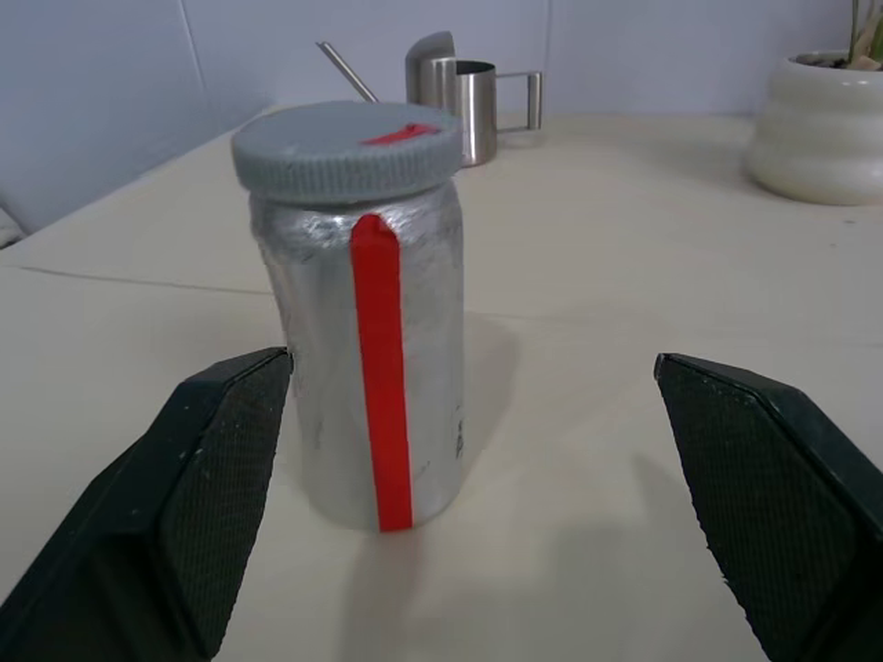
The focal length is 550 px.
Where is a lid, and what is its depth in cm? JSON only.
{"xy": [333, 152], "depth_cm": 10.8}
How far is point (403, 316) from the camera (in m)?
0.12
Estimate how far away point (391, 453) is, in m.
0.14
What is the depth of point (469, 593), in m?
0.14
